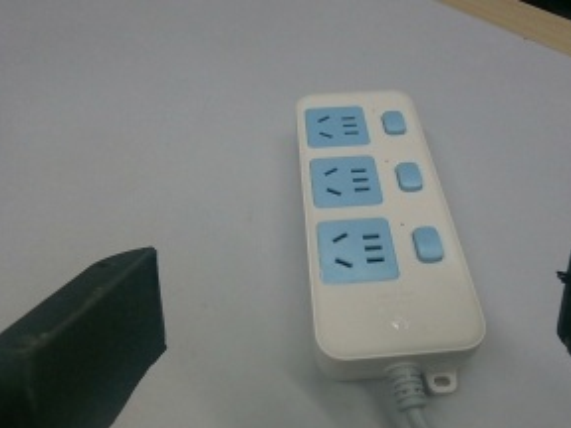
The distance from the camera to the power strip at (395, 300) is 18.1 cm.
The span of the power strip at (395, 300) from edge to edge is 7.0 cm.
